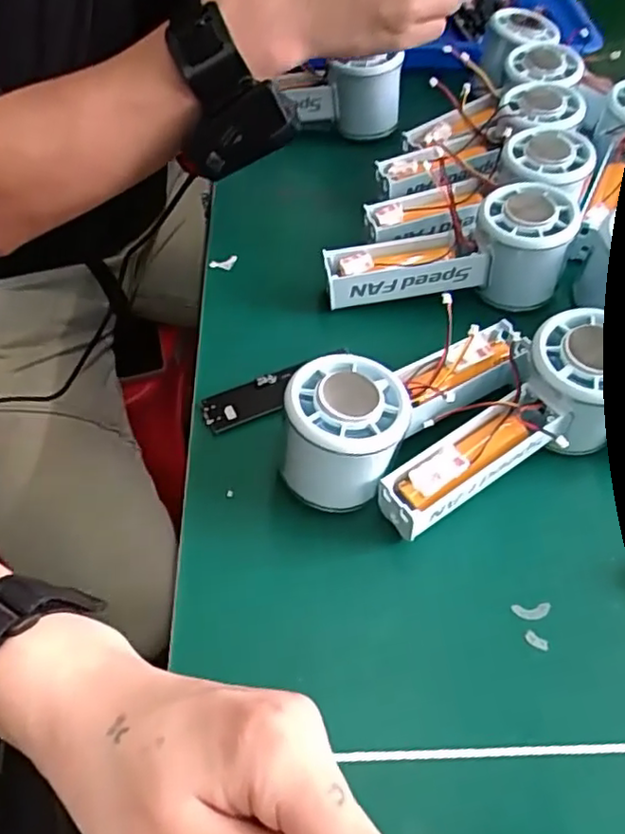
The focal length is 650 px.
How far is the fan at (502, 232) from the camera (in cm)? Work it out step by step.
Edge pixels: (321, 253), (568, 253)
Physical size ≈ 15.5 cm
Size in pixels = 568 - 321 = 247 px
Depth = focal length * physical size / size in pixels = 650 * 15.5 / 247 = 40.8 cm
